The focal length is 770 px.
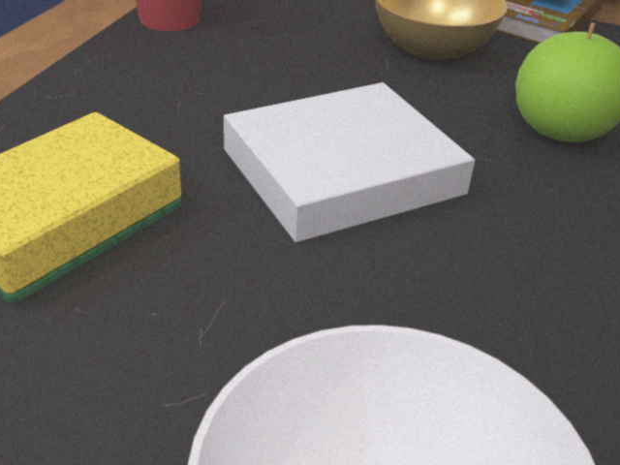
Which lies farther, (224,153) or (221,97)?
(221,97)

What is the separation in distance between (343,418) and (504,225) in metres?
0.183

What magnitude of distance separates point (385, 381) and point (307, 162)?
0.162 metres

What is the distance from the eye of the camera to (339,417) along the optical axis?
1.029ft

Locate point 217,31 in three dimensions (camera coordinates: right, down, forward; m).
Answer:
(-0.076, -0.165, 0.631)

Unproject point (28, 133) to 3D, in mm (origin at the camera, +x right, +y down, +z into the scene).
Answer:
(-182, -64, 495)

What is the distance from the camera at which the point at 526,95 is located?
0.500 meters

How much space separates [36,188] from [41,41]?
10.17 inches

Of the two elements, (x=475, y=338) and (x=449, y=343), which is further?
(x=475, y=338)

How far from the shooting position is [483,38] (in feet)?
1.916

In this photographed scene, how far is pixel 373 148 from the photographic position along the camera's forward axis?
0.454 metres

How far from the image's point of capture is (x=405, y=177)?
0.433 metres

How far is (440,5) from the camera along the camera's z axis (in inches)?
25.49

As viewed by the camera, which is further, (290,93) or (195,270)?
(290,93)

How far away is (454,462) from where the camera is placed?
306 millimetres

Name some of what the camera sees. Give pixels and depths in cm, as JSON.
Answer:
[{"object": "sponge", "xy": [51, 203], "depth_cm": 38.2}, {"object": "bowl", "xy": [439, 35], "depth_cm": 56.9}, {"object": "box", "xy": [344, 159], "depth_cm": 44.3}]

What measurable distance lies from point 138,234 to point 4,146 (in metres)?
0.128

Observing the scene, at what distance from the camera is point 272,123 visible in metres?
0.470
